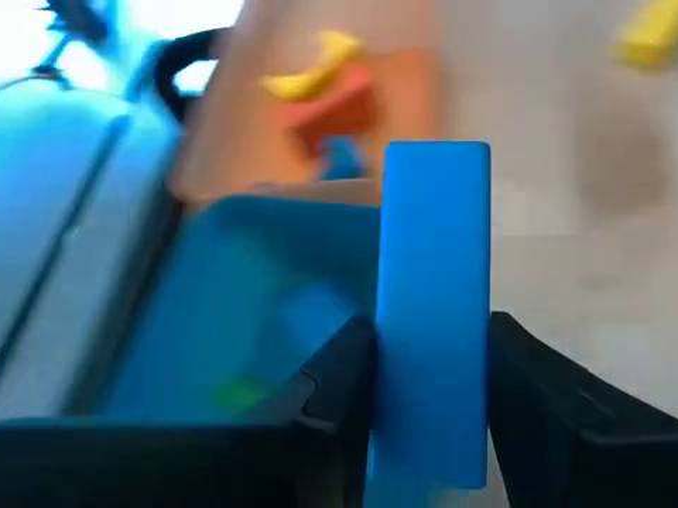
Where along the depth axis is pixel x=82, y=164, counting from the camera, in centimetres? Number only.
186

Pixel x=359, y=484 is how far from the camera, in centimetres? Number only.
7

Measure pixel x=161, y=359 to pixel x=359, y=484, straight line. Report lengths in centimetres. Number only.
15

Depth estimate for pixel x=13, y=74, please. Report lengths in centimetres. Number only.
237

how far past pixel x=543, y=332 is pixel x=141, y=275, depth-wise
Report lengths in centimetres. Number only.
7

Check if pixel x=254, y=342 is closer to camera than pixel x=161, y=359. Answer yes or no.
No.

